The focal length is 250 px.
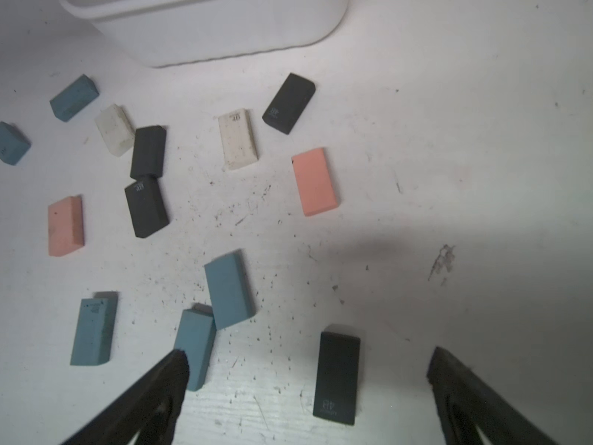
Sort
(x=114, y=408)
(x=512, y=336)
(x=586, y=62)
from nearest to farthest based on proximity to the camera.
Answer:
(x=114, y=408), (x=512, y=336), (x=586, y=62)

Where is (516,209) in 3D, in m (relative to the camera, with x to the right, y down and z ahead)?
(0.145, -0.008, 0.158)

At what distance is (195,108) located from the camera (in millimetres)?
237

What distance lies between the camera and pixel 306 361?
166mm

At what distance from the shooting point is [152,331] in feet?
0.64

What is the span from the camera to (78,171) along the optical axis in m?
0.25

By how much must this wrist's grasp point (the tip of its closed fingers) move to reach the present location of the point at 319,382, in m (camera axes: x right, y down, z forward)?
(0.010, 0.042, 0.058)

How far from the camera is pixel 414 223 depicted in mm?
170

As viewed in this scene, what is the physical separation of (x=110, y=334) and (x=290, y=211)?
0.544ft

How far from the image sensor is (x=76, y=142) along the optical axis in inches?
10.33

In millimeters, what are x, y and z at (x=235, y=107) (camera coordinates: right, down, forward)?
(-55, -97, 227)

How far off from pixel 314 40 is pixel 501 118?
160 millimetres

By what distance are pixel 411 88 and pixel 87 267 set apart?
30.5 cm

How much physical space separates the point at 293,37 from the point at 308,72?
0.092ft

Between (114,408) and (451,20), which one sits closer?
(114,408)

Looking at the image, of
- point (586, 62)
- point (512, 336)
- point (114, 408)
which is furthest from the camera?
point (586, 62)

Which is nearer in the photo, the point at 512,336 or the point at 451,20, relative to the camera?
the point at 512,336

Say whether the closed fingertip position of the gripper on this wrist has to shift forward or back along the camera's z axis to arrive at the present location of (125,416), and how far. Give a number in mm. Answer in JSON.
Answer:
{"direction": "back", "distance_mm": 29}

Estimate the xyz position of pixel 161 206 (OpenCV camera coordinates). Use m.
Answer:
(-0.112, -0.013, 0.214)

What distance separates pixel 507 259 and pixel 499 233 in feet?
0.05

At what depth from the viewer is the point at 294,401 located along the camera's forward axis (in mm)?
162

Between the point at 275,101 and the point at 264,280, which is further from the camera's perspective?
the point at 275,101

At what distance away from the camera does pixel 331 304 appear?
17.1 cm

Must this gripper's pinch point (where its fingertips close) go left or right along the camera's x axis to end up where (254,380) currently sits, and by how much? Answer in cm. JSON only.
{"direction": "left", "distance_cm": 3.2}

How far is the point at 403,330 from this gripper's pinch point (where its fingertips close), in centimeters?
9.0

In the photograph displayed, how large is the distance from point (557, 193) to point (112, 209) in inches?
13.53

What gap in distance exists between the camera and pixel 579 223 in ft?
0.48
